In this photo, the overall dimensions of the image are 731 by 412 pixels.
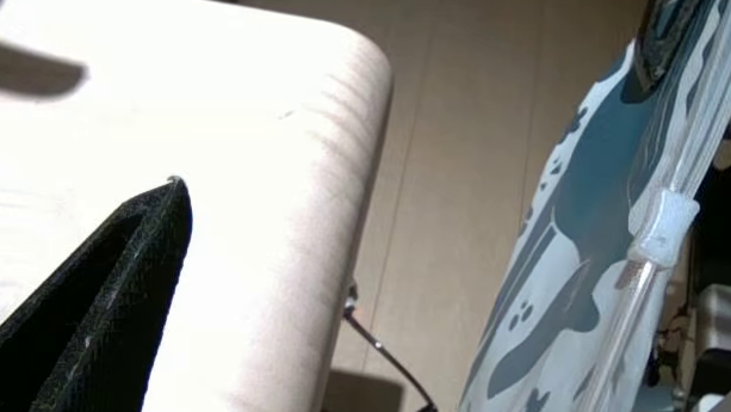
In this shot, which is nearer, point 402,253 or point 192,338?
point 192,338

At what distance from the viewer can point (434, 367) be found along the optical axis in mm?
1124

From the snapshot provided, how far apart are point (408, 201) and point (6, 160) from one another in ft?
3.042

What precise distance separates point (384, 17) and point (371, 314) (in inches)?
24.26

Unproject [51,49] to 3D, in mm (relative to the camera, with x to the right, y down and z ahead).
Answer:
(-160, -80, 414)

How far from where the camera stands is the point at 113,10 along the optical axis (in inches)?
16.93

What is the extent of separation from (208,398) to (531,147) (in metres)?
1.102

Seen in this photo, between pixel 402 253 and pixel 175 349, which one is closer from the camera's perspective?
pixel 175 349

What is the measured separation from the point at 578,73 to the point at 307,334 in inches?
47.87

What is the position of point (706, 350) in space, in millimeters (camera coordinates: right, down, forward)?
(239, 101, 521)

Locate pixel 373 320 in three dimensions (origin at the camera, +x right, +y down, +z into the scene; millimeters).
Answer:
(15, 172, 1157)

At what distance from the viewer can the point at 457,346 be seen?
3.745 ft

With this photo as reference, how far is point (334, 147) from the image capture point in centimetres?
39.2

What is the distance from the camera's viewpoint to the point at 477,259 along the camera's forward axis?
1223 mm

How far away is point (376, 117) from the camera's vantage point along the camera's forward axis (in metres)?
0.423

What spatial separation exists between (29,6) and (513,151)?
1.009 meters

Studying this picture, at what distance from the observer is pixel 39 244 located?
13.87 inches

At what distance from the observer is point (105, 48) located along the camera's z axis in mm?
416

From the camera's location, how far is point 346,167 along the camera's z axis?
39.3cm

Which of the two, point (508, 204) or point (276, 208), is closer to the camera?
point (276, 208)

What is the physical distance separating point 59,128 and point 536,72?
1.173 m
